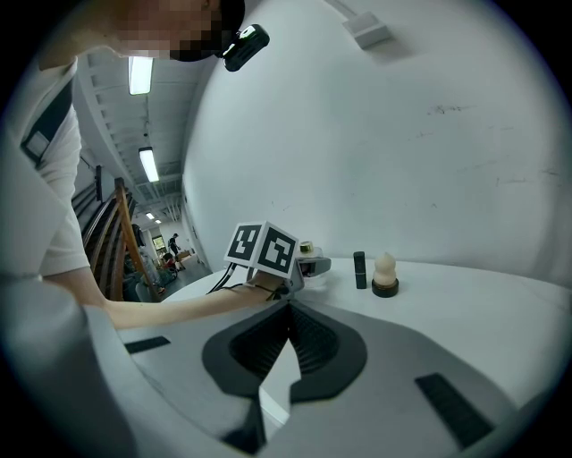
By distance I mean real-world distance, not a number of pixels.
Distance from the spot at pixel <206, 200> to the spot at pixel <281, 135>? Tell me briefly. Around 1.273 m, point to point.
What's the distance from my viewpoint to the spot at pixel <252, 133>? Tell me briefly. I'd estimate 0.506 m.
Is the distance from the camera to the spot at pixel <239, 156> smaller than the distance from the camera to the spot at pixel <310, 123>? No
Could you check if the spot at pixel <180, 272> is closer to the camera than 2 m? No
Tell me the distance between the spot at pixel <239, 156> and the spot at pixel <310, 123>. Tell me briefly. ~0.445 m
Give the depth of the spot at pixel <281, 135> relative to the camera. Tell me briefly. 0.409 m or so.
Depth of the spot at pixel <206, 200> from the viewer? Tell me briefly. About 1.333 m from the camera.
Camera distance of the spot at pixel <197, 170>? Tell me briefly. Close to 1.344 m.
